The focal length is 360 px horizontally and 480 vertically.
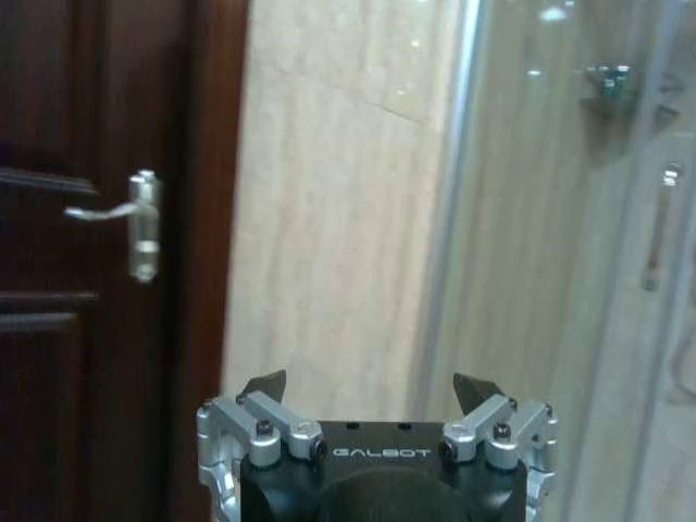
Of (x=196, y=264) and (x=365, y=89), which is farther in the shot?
(x=365, y=89)

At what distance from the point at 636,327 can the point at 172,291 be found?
4.719 ft

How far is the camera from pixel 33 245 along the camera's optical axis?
0.587m

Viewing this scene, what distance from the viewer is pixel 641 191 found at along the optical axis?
48.60 inches

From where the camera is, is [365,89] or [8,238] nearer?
[8,238]

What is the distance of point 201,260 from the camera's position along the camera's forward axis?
0.634 meters

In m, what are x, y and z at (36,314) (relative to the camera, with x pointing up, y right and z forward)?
(-0.068, -0.548, 0.603)

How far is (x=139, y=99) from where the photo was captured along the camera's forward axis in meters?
0.637

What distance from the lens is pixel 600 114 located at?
128.4 cm

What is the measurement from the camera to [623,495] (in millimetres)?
1222

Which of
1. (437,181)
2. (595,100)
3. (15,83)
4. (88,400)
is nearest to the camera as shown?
(15,83)

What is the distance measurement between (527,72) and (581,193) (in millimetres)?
489

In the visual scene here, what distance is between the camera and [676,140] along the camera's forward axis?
46.03 inches

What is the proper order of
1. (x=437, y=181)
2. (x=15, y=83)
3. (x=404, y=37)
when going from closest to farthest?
(x=15, y=83)
(x=404, y=37)
(x=437, y=181)

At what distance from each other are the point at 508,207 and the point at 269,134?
738mm

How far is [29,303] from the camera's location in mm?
597

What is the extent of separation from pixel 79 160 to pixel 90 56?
133mm

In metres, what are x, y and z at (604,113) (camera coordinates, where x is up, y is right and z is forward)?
(0.401, 0.894, 1.276)

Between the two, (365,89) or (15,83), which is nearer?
(15,83)

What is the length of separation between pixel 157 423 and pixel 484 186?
908 mm

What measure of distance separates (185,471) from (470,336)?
773mm

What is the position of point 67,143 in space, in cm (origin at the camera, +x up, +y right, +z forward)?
(15.1, -48.6, 59.4)

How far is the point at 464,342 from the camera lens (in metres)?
1.033
